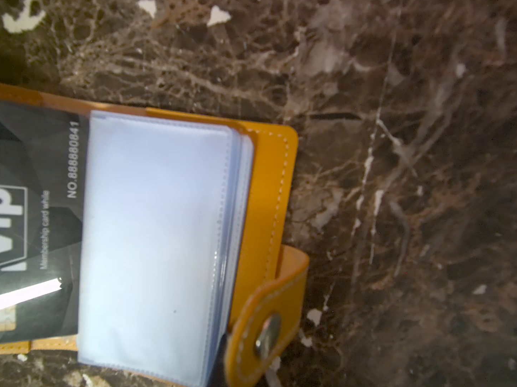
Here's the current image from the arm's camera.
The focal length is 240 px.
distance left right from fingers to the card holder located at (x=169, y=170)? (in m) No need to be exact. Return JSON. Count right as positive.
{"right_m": -0.02}
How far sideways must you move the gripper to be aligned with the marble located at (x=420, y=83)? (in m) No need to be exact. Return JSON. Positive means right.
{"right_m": 0.06}
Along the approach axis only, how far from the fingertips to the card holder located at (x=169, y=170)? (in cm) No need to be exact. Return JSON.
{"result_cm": 2}
